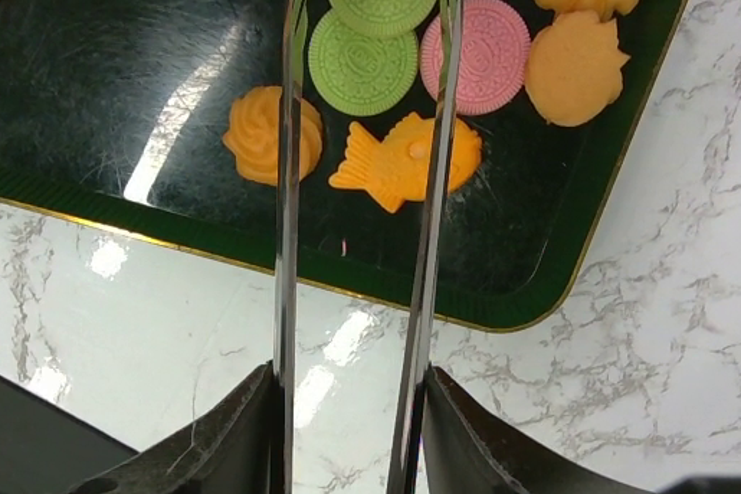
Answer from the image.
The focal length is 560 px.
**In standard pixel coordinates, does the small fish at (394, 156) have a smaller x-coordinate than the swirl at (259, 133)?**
no

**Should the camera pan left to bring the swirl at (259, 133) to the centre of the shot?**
yes

